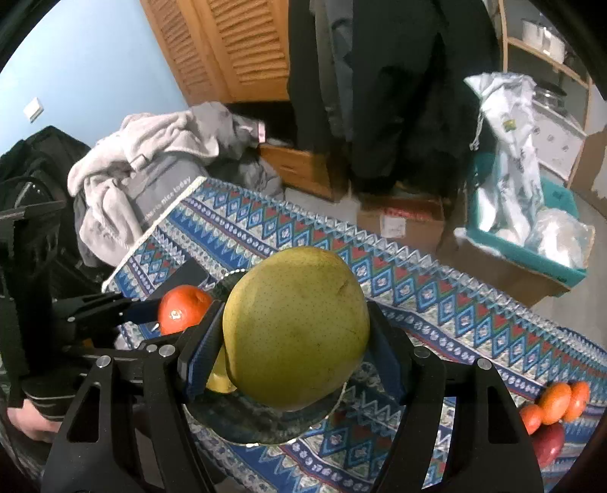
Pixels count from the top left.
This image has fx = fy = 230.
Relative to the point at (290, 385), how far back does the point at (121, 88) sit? Around 0.575 meters, I think.
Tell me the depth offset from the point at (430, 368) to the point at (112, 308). 0.081 meters behind.
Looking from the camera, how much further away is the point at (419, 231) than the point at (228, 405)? 0.347 meters farther.
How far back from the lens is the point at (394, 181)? The depth is 0.741 meters.
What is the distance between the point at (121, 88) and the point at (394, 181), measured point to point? It comes to 1.228 meters.
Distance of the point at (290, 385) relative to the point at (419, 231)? I'd say 0.645 meters.
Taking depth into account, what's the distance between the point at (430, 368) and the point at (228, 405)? Approximately 0.298 meters.
